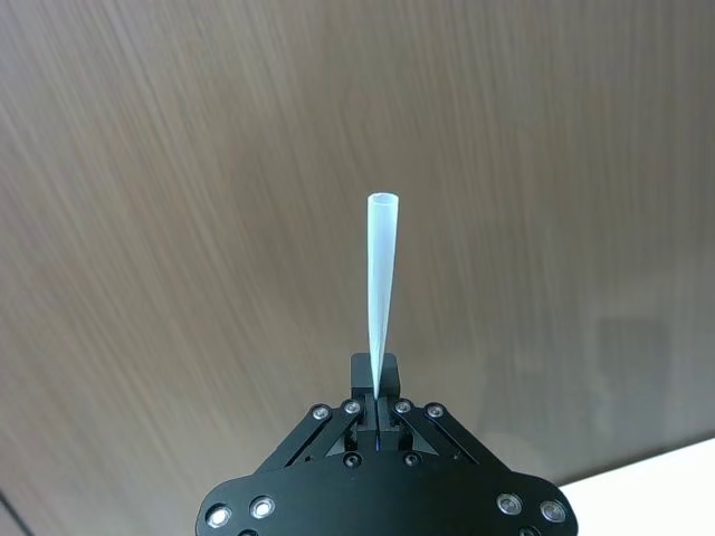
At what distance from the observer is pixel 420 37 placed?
0.266 metres

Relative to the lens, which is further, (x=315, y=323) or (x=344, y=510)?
(x=315, y=323)

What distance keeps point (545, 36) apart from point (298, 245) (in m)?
0.209

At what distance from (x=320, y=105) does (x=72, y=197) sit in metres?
0.160

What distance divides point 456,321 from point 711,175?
8.92 inches

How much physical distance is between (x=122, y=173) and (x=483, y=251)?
0.811ft

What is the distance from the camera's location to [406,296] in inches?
12.88

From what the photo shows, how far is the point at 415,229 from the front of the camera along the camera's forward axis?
0.310 m

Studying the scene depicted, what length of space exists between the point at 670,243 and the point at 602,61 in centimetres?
16.1

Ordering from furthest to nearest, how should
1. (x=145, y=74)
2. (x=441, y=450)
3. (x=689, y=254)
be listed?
(x=689, y=254), (x=145, y=74), (x=441, y=450)

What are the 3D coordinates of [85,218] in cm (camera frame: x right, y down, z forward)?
(-16.7, -3.2, 26.9)

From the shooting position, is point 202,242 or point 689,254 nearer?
point 202,242

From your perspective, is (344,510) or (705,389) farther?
(705,389)

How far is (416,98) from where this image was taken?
0.913 ft

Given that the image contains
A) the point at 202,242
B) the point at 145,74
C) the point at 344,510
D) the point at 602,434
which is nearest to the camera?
the point at 344,510

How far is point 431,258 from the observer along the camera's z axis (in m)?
0.320

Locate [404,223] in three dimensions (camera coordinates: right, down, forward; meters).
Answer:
(0.034, -0.032, 0.307)

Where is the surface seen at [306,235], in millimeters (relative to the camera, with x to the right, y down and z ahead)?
(-33, -24, 297)

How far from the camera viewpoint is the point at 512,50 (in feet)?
0.913

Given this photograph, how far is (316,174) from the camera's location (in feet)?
0.933

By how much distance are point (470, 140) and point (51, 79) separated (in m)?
0.252

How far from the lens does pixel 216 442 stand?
34.3 cm

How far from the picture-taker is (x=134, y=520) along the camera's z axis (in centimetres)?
35.6
